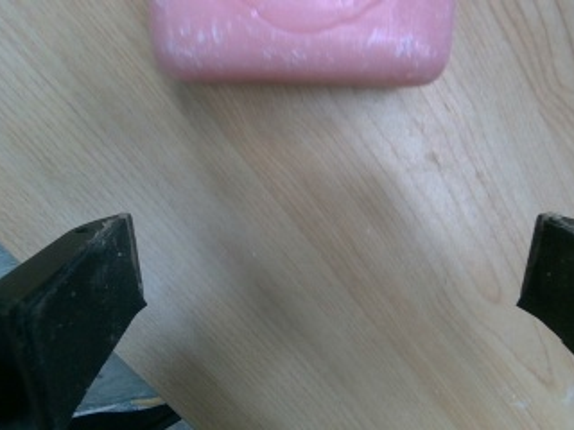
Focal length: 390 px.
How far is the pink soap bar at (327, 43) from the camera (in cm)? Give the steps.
Real size ≈ 7.2 cm
Opposite edges: (153, 43), (451, 43)
Apparent size = 451 - 153 = 298 px
Depth = focal length · real size / apparent size = 390 · 7.2 / 298 = 9.4 cm
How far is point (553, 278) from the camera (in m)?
0.080
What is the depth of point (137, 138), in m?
0.124
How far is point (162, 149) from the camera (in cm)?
12.6
